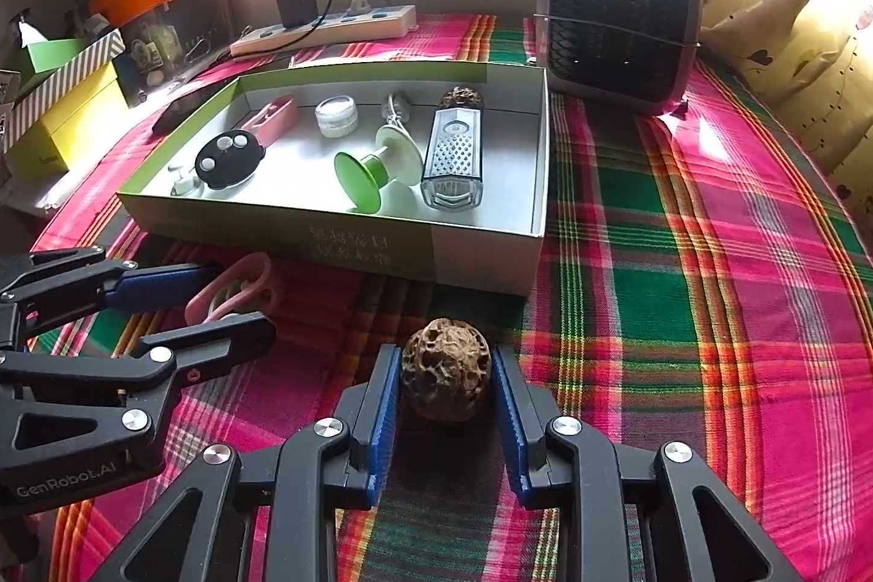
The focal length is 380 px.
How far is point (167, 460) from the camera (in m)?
0.10
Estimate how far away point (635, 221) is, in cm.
17.0
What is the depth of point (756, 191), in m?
0.18
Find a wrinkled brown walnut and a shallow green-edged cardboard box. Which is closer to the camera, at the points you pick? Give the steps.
Wrinkled brown walnut: pixel (446, 365), depth ≈ 10.2 cm
Shallow green-edged cardboard box: pixel (294, 208), depth ≈ 13.4 cm
Depths: 10.2 < 13.4
Closer to the camera: wrinkled brown walnut
